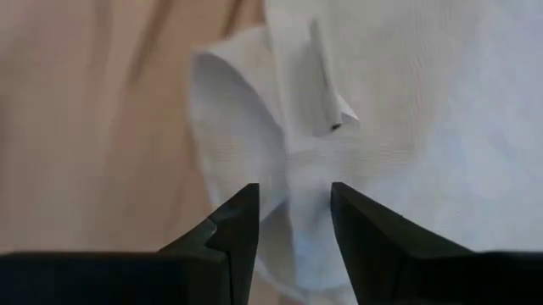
Query: how far the spot at (526, 245) from the spot at (367, 174)
(in centimetres)
Result: 12.8 centimeters.
Query: Depth of the spot at (526, 245) from the viewer in centimetres?
Result: 17.4 centimeters.
Query: please estimate depth for the spot at (360, 200)
(in centimetres)
Result: 8.8 centimeters.
Query: Does the spot at (262, 47) or the spot at (228, 224) sit farther from the camera?
Result: The spot at (262, 47).
